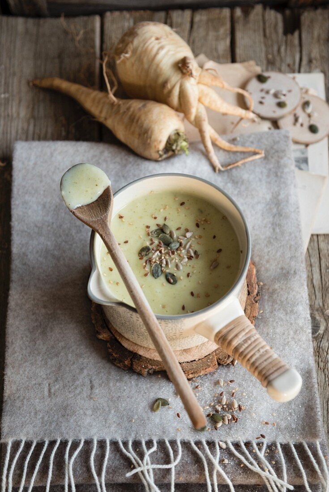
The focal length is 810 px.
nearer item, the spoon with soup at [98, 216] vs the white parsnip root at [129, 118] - the spoon with soup
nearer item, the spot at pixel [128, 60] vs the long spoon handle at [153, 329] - the long spoon handle at [153, 329]
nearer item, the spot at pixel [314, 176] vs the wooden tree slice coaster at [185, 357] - the wooden tree slice coaster at [185, 357]
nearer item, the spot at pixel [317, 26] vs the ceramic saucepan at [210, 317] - the ceramic saucepan at [210, 317]
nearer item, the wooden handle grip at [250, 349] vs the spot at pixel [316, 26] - the wooden handle grip at [250, 349]
